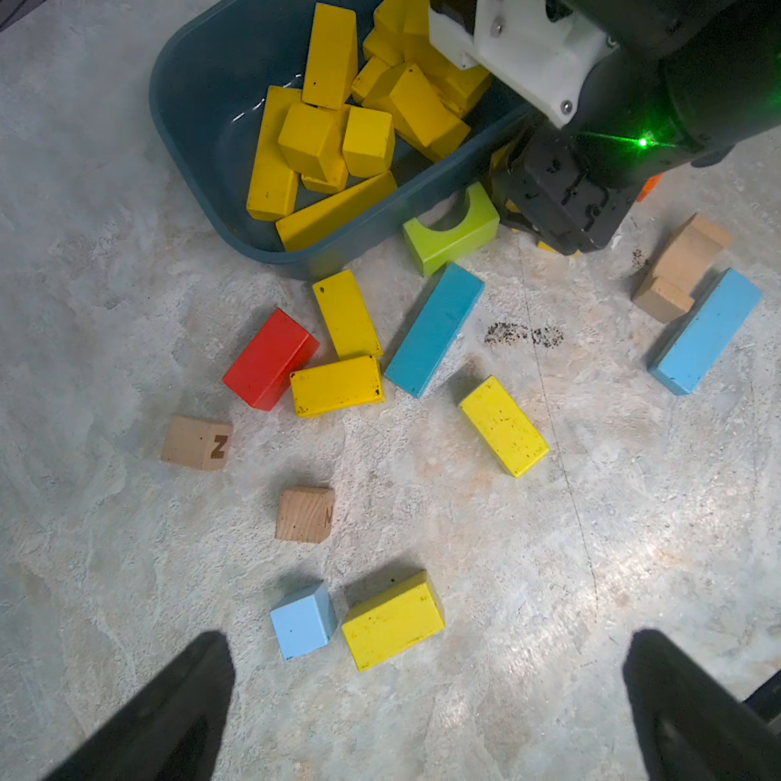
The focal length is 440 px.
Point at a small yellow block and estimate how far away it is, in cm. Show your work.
Pixel: (338, 386)
Opposite edges: (293, 396), (381, 377)
Span in the image = sqrt((381 - 293)^2 + (396 - 377)^2) = 90 px
Physical span: about 5.8 cm
Depth = focal length * physical span / span in the image = 440 * 5.8 / 90 = 28.4 cm
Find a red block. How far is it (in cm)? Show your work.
Pixel: (281, 348)
Opposite edges: (242, 399), (299, 325)
Span in the image = sqrt((299 - 242)^2 + (399 - 325)^2) = 93 px
Physical span: about 5.8 cm
Depth = focal length * physical span / span in the image = 440 * 5.8 / 93 = 27.4 cm
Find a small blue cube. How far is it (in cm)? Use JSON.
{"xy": [302, 619], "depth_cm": 26.9}
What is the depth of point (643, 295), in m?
0.300
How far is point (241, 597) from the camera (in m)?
0.299
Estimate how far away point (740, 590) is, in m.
0.296
